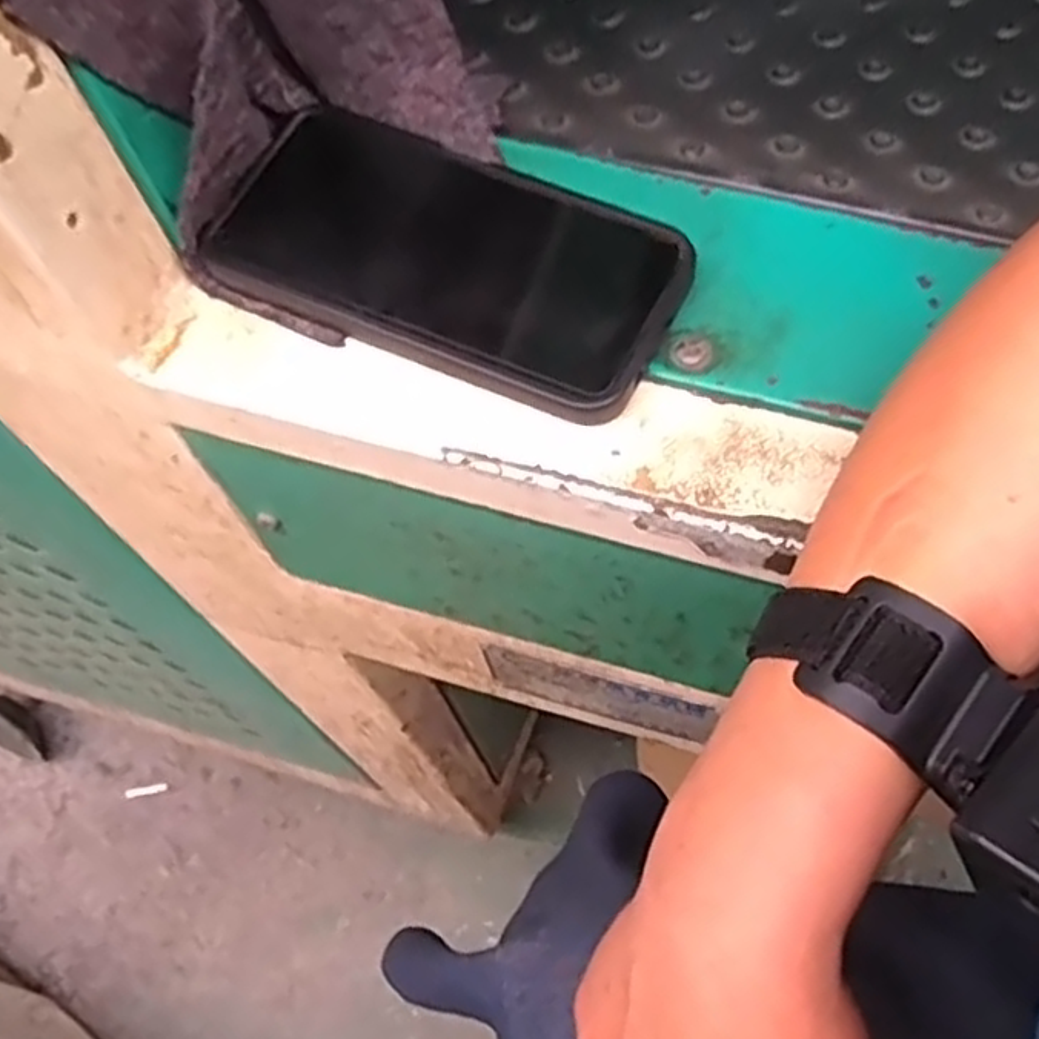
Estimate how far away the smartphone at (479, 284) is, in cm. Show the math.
Edge pixels: (243, 185), (662, 343)
Actual size across the line of sight ≈ 15.9 cm
Size in pixels = √((662 − 243)² + (343 − 185)²) = 448 px
Focal length ≈ 960 px
Distance from the camera = focal length × actual size / size in pixels = 960 × 15.9 / 448 = 34.1 cm
